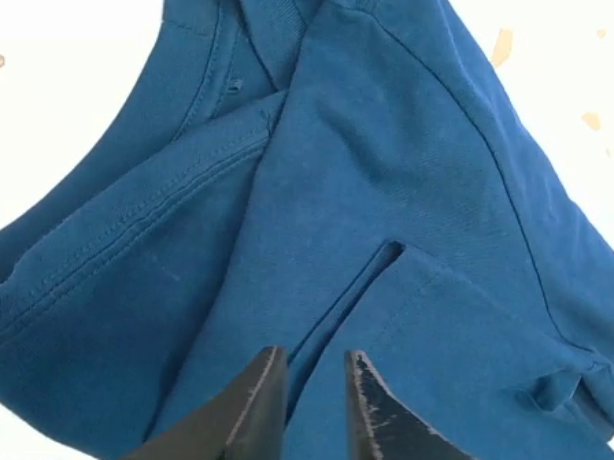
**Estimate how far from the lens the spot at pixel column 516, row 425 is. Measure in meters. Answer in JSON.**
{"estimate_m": 0.266}

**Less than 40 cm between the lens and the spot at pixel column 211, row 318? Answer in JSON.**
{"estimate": true}

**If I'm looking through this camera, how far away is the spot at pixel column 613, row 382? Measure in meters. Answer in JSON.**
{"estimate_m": 0.299}

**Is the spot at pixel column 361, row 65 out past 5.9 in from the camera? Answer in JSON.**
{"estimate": true}

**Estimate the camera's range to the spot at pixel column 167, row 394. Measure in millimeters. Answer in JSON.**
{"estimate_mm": 181}

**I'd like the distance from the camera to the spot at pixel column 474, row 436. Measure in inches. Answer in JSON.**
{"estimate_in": 9.8}

